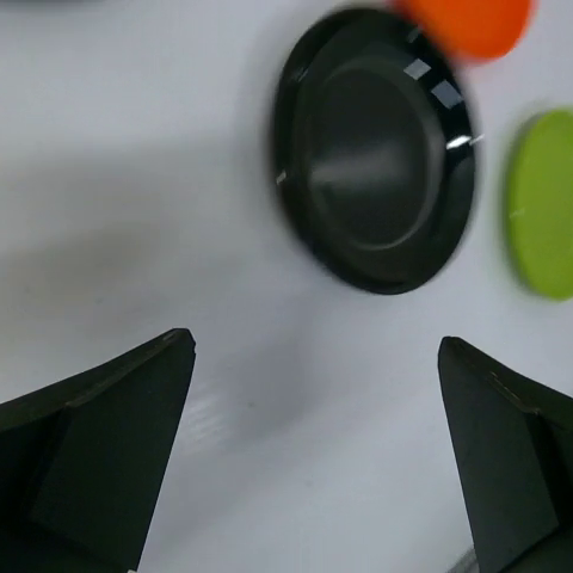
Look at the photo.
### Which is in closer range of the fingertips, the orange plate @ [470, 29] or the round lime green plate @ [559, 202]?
orange plate

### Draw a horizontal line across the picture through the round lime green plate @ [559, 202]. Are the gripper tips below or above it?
below

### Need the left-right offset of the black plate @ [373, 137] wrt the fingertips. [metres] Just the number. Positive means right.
0.027

